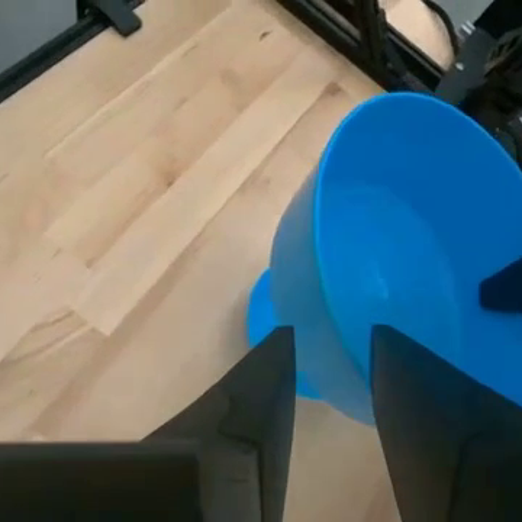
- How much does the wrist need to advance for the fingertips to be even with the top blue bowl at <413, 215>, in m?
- 0.101 m.
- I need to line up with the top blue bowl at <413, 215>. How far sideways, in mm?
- 42 mm right.
